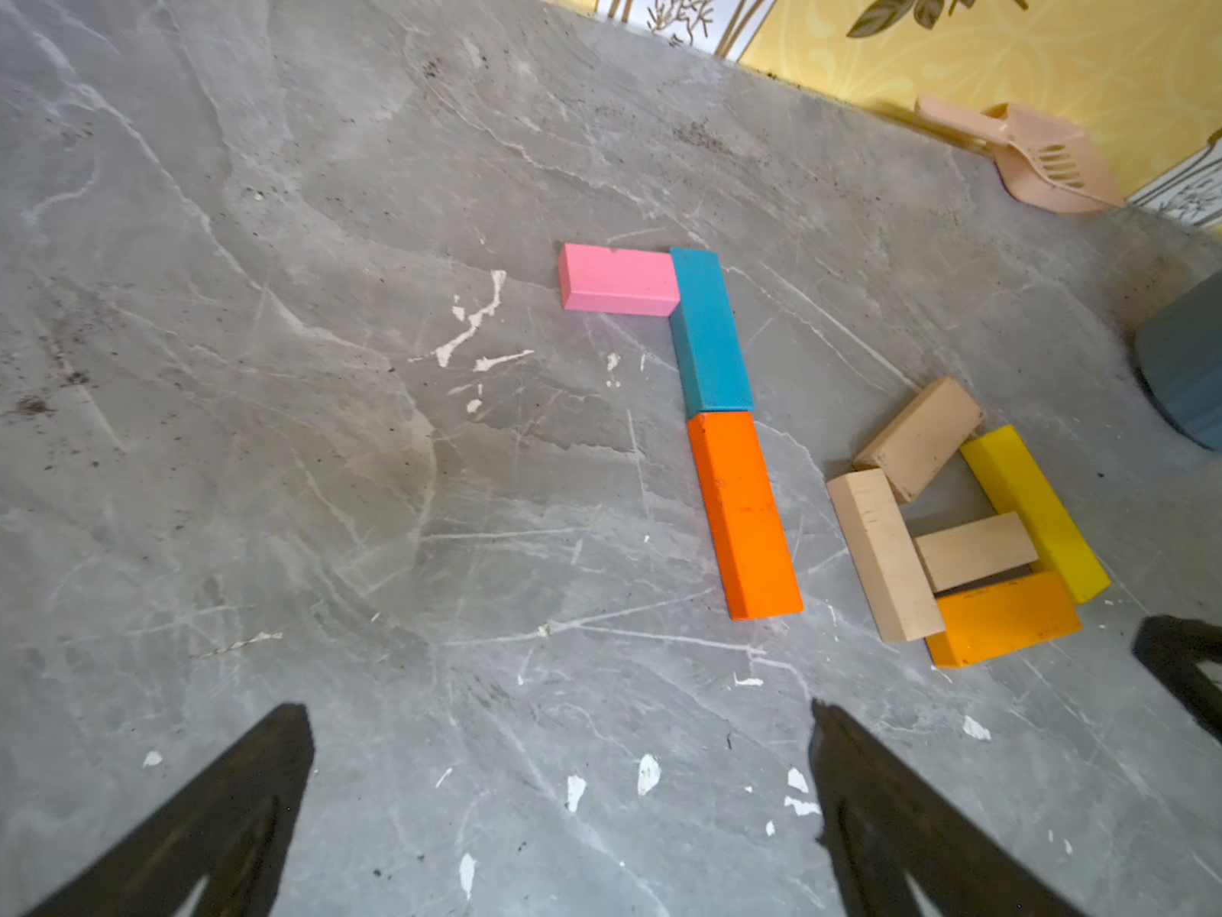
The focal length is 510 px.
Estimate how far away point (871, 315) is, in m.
0.320
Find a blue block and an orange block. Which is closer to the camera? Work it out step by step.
Blue block: at (706, 341), depth ≈ 26.1 cm
Orange block: at (752, 552), depth ≈ 22.6 cm
Depths: 22.6 < 26.1
Closer: orange block
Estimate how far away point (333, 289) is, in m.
0.232
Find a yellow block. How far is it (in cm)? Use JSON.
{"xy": [1001, 463], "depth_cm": 28.5}
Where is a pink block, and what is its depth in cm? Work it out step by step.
Position in the image: (625, 281)
Endpoints: (560, 276), (677, 285)
Span in the image = √((677 − 560)² + (285 − 276)²) = 117 px
True span ≈ 6.3 cm
Depth = focal length × true span / span in the image = 510 × 6.3 / 117 = 27.5 cm
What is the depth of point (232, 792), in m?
0.075
